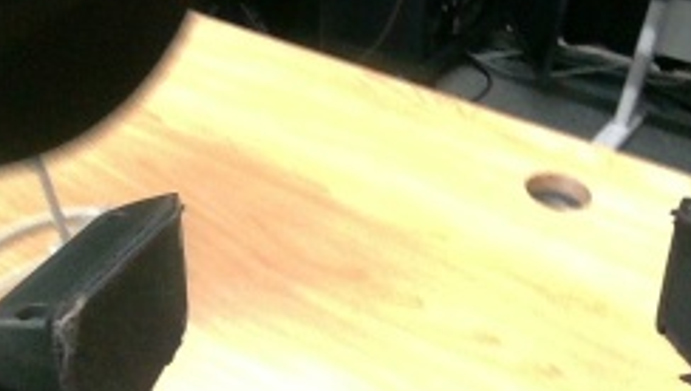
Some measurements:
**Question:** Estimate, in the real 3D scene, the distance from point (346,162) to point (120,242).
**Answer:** 42.0 centimeters

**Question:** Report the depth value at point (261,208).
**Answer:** 44.3 centimeters

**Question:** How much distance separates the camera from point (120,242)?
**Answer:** 7.8 centimeters

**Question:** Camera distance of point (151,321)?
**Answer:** 8.3 centimeters

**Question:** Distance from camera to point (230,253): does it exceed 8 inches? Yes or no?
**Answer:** yes

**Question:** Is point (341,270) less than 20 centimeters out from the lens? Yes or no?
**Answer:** no

